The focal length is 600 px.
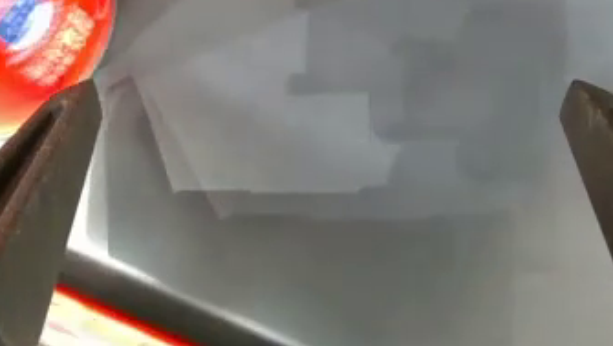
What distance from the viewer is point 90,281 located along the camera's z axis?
14.5 cm

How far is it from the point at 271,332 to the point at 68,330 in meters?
0.048

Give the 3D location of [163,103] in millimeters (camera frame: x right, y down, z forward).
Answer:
(-34, -17, 143)

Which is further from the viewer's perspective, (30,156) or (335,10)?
(335,10)

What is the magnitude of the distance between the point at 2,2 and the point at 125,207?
60 mm

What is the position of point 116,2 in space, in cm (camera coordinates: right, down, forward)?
(-4.7, -4.2, 14.3)

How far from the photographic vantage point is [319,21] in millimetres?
145

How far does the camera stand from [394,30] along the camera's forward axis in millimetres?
147

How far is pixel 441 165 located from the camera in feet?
0.477

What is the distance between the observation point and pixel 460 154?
146 mm

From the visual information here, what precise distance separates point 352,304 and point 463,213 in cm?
3.4

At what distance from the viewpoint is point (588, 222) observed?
5.91 inches

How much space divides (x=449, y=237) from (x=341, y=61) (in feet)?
0.159

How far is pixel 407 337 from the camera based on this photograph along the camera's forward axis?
0.144 metres

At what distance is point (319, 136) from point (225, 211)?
0.028 meters

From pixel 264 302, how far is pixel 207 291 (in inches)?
0.54

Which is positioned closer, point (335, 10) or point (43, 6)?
point (43, 6)

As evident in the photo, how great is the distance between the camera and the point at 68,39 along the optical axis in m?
0.121

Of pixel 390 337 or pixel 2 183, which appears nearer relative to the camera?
pixel 2 183

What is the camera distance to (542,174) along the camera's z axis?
149mm

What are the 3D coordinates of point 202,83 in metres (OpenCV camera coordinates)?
(-0.025, -0.022, 0.143)
